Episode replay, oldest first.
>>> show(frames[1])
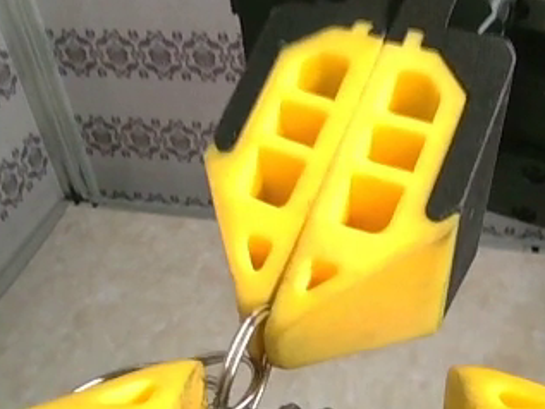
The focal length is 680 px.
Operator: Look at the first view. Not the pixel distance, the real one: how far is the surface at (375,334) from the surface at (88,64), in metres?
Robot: 0.841 meters
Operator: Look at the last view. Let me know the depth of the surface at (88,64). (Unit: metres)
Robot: 0.900 meters
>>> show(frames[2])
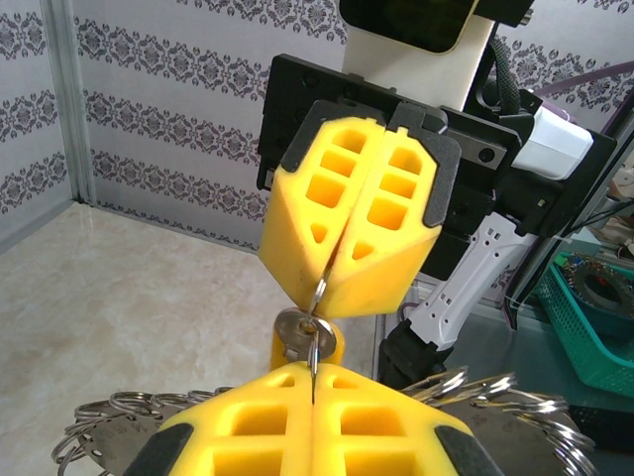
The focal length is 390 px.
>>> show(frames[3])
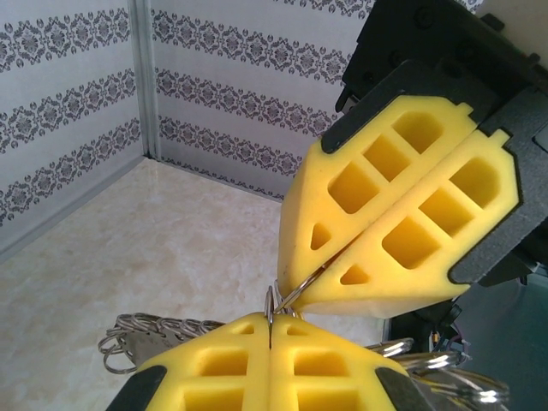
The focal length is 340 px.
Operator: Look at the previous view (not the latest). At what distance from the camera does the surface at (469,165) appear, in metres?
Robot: 0.159 meters
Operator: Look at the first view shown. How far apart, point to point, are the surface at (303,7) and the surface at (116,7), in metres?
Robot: 0.742 meters
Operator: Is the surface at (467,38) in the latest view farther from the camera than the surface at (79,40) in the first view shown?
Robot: nope
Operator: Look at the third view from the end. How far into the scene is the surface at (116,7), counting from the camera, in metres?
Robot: 0.829 meters
